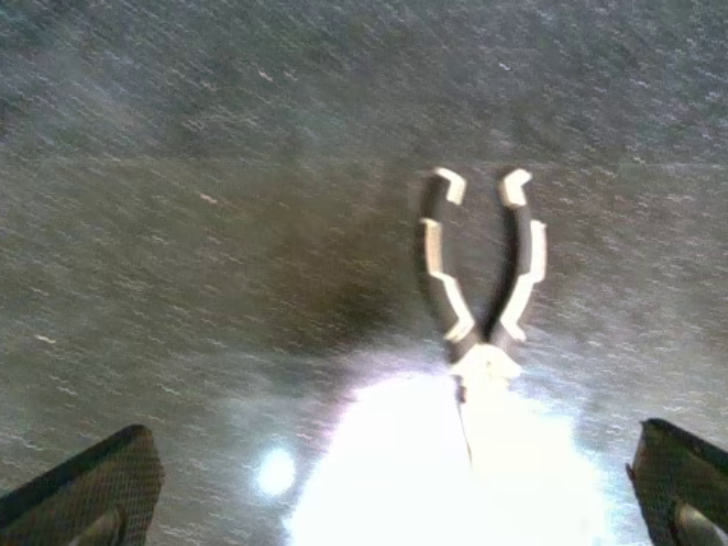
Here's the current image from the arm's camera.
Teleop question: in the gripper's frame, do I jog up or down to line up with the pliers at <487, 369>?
down

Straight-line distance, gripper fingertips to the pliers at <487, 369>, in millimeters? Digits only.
158

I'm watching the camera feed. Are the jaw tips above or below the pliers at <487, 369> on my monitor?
below

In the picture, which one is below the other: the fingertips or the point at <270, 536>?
the point at <270, 536>

